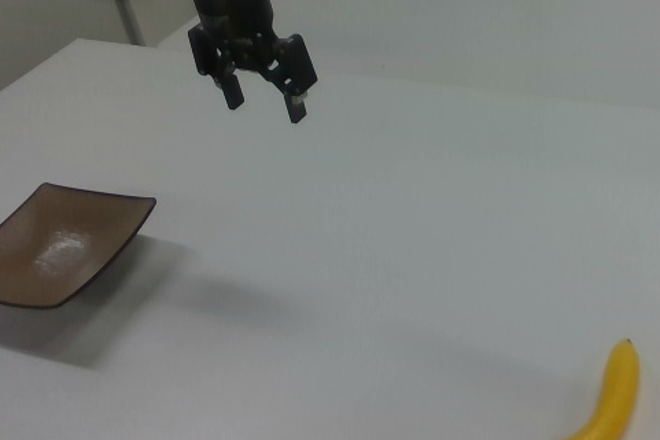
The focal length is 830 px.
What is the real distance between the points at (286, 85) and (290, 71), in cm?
2.4
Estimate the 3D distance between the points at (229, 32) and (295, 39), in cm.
6.7
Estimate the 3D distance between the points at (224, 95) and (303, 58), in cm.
13.3
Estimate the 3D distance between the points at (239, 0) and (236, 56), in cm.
8.6
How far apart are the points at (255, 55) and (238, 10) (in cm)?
6.2
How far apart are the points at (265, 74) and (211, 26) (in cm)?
7.6
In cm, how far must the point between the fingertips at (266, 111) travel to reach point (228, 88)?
5.2
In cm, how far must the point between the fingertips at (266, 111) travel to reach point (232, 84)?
5.2
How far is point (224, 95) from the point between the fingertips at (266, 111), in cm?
5.3
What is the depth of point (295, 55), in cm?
86.9
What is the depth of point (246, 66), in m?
0.905
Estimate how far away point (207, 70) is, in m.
0.946
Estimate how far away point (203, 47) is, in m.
0.929
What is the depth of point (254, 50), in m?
0.882
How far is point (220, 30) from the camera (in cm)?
85.2
